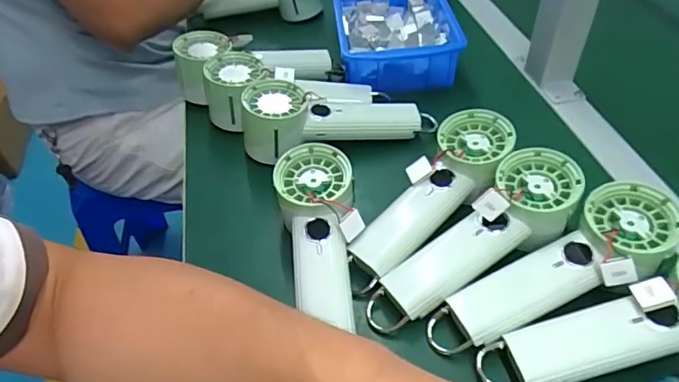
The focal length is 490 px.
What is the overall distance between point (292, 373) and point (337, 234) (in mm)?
143

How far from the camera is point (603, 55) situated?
551 mm

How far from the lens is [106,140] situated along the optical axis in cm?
77.4

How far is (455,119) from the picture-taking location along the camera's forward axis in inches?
16.84

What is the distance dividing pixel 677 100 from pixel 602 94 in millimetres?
130

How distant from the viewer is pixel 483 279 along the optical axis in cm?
36.4

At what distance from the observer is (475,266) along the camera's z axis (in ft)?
1.206

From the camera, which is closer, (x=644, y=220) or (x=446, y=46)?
(x=644, y=220)

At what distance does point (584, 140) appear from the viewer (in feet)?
1.866

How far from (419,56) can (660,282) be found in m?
0.307

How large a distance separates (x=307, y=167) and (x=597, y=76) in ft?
1.257

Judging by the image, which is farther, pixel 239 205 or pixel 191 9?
pixel 191 9

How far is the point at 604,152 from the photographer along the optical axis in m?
0.568

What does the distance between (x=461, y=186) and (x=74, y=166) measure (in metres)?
0.648

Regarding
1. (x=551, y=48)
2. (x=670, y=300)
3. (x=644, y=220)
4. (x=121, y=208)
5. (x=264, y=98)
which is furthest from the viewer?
(x=121, y=208)

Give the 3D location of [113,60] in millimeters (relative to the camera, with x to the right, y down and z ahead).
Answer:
(-323, -187, 701)

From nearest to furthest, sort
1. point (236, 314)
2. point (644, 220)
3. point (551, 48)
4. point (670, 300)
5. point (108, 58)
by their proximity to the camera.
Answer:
point (236, 314)
point (670, 300)
point (644, 220)
point (551, 48)
point (108, 58)

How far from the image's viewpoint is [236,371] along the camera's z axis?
26.3cm

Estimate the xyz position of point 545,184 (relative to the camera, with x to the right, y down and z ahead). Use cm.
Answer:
(16.2, -0.5, 38.6)

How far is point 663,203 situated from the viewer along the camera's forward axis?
0.353 metres

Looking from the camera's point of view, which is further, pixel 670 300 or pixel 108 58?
pixel 108 58

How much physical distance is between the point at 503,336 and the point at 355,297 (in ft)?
0.372

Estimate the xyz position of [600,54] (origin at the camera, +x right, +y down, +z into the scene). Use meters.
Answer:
(0.292, -0.152, 0.548)
